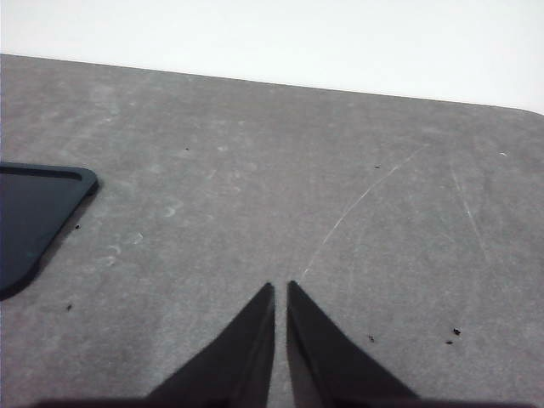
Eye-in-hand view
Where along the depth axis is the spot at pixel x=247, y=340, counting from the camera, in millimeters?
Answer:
about 86 mm
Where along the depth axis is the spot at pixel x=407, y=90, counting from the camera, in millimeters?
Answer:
about 687 mm
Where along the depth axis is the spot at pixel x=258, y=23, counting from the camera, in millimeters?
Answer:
about 622 mm
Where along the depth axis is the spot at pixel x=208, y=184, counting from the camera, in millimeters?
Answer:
about 391 mm
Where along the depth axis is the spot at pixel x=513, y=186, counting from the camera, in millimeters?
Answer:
about 461 mm
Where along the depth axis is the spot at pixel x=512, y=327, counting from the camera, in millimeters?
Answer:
about 276 mm
